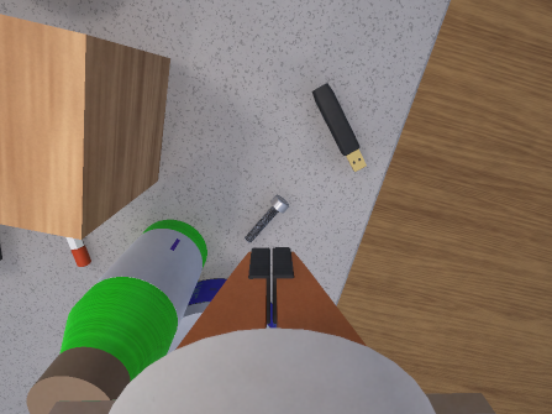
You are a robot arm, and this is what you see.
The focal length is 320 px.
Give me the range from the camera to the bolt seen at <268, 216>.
approx. 206 mm
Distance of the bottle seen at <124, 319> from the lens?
approx. 133 mm
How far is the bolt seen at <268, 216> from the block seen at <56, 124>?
approx. 123 mm
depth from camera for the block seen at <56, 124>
approx. 112 mm
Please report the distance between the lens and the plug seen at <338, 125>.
approx. 185 mm
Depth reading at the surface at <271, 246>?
approx. 223 mm
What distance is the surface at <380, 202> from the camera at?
approx. 1034 mm
